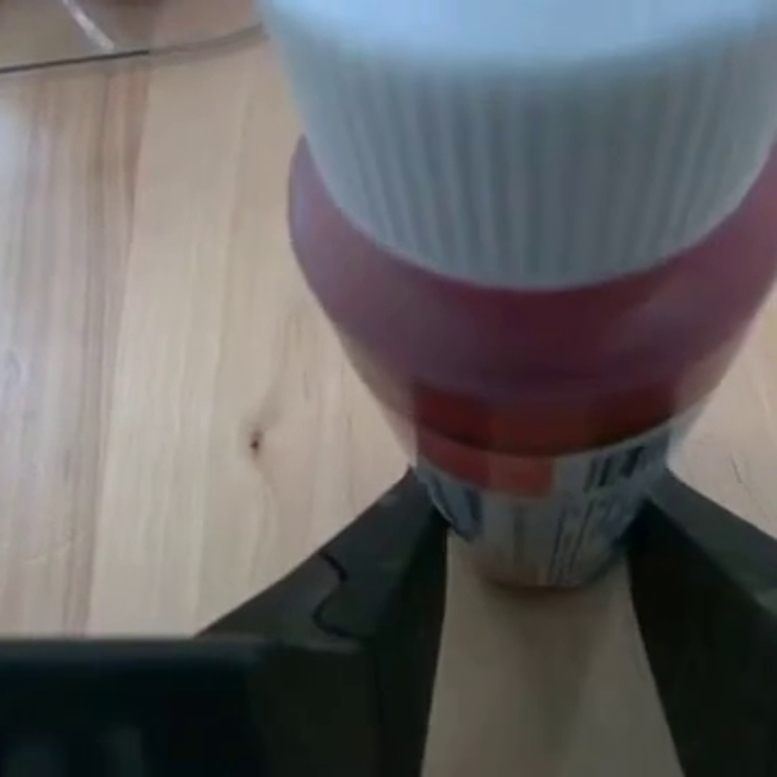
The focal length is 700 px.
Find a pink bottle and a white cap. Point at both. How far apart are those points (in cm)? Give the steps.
Pink bottle: pixel (544, 216), depth ≈ 4.2 cm
White cap: pixel (544, 130), depth ≈ 3.7 cm
Difference in the image plane ≈ 0.3 cm
Depth difference = 4.2 - 3.7 = 0.5 cm
Distance = sqrt(difference in the image plane^2 + depth difference^2) = sqrt(0.3^2 + 0.5^2) = 0.6 cm
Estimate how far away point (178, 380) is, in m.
0.134
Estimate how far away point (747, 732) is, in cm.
7.4
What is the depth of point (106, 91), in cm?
17.2
